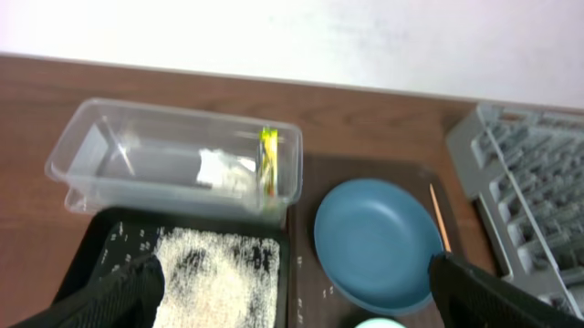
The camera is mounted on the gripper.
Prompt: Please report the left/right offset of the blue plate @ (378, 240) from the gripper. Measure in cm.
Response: right 13.6

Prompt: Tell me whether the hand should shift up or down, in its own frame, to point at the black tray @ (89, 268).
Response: down

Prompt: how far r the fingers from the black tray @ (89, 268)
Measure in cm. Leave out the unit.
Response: 40.3

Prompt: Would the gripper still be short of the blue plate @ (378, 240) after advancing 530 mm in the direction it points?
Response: no

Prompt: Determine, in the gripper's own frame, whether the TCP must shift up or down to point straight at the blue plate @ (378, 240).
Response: down

